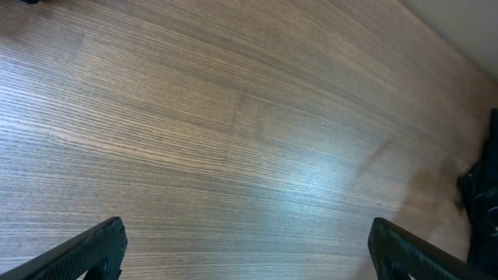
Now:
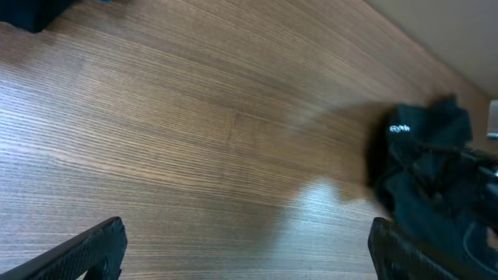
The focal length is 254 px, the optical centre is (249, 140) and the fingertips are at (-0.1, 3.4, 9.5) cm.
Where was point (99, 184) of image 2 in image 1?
[101, 164]
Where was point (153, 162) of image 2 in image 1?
[156, 143]
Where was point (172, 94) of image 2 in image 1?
[174, 73]
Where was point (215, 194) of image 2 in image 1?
[218, 177]
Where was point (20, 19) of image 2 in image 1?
out of view
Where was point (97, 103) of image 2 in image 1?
[97, 81]
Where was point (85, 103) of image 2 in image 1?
[85, 80]
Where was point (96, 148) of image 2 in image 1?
[97, 127]
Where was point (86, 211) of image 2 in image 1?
[88, 190]
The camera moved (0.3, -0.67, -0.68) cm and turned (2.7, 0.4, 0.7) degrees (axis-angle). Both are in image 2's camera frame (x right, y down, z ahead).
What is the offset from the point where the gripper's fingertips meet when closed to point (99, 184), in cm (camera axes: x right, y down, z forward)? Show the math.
In image 1: (101, 164)
Lens distortion: small
With the camera's turn undone = (101, 164) rotated by (-2.7, -0.4, -0.7) degrees = (98, 178)
Shift in y = 178 - 184 = -6 px, too small to triangulate
Depth by eye: about 23.3 cm
Right of the camera: about -13.9 cm
Down from the camera: about 4.1 cm
From the fingertips = (right, down, depth) - fingertips = (-13.9, 4.1, 23.3) - (-0.1, 3.4, 9.5) = (-13.8, 0.7, 13.8) cm
Would closing now pinch that exact spot? no
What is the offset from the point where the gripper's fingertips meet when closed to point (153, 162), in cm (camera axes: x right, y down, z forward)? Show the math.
In image 1: (156, 143)
Lens distortion: small
With the camera's turn undone = (156, 143) rotated by (-2.7, -0.4, -0.7) degrees = (154, 156)
Shift in y = 156 - 162 = -6 px, too small to triangulate
Depth by eye: about 25.8 cm
Right of the camera = (x - centre x) * depth / focal length = (153 - 249) * 25.8 / 254 = -9.8 cm
Down from the camera = (y - centre y) * depth / focal length = (162 - 140) * 25.8 / 254 = 2.2 cm
From the fingertips = (right, down, depth) - fingertips = (-9.8, 2.2, 25.8) - (-0.1, 3.4, 9.5) = (-9.7, -1.2, 16.3) cm
Would closing now pinch that exact spot? no
